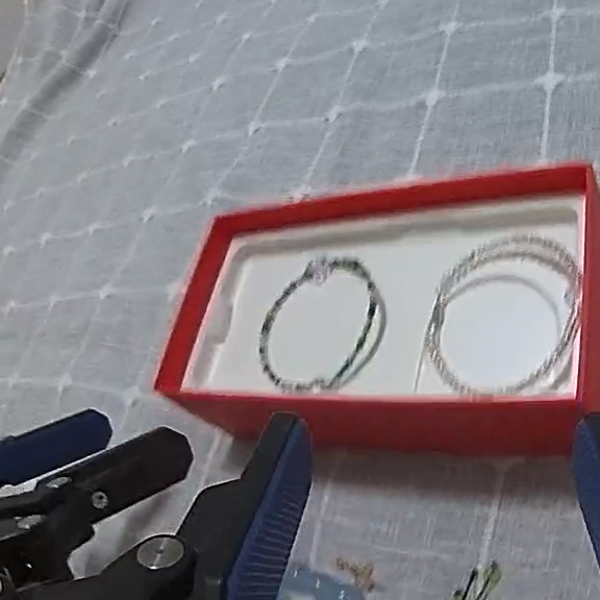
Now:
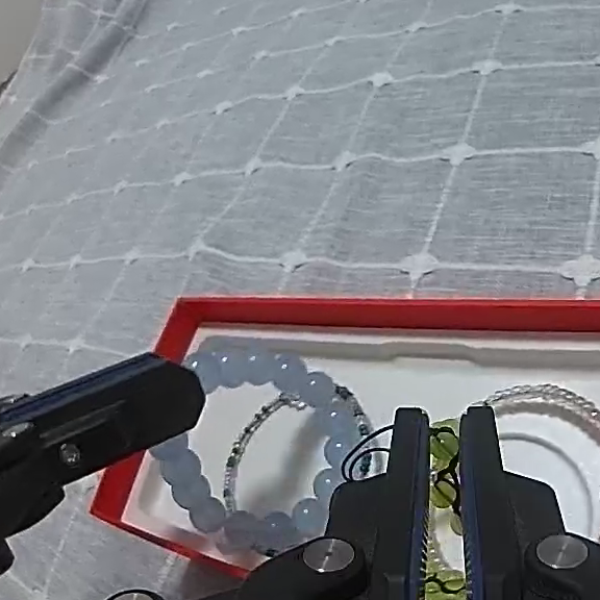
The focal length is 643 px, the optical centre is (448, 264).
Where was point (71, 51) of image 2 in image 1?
[59, 51]
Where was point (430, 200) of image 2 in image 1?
[411, 135]
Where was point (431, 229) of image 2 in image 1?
[415, 156]
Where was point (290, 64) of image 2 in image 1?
[275, 41]
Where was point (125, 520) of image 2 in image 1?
[182, 391]
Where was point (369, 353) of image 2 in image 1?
[377, 235]
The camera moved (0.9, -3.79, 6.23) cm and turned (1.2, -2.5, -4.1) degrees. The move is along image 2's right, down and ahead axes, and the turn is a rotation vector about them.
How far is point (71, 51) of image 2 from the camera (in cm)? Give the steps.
Same point in image 1: (59, 51)
Lens distortion: too large to triangulate
Depth ≈ 71.4 cm
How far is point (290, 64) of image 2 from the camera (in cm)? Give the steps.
Same point in image 1: (275, 41)
Lens distortion: too large to triangulate
Depth ≈ 46.9 cm
